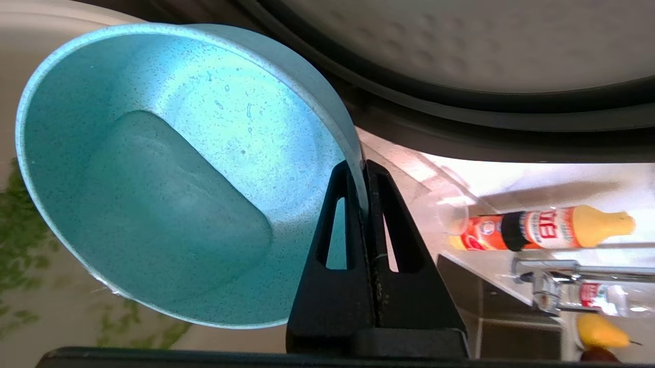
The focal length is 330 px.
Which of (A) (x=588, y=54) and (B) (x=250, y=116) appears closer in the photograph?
(A) (x=588, y=54)

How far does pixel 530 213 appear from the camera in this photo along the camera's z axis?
49.3cm

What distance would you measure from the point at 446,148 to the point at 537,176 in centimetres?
39.4

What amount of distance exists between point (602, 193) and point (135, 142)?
60.3 centimetres

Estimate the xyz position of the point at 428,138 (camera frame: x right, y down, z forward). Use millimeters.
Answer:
(56, -26, 189)

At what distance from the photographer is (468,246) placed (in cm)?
55.8

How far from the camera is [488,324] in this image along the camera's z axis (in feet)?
3.169

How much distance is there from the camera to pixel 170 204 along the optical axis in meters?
0.157

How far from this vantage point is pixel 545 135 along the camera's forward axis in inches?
5.59

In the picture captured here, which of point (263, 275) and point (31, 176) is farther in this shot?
point (263, 275)

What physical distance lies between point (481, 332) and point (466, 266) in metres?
0.496

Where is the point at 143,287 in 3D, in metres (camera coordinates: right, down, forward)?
(-0.078, 0.043, 0.138)

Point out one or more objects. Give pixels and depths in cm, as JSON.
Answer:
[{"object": "blue bowl", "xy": [169, 174], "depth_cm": 15.6}]

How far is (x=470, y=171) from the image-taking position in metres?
0.520

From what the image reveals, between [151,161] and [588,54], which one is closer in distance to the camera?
[588,54]

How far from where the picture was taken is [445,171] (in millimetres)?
537

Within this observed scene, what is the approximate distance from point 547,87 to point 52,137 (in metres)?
0.182

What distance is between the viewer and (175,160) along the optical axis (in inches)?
6.16
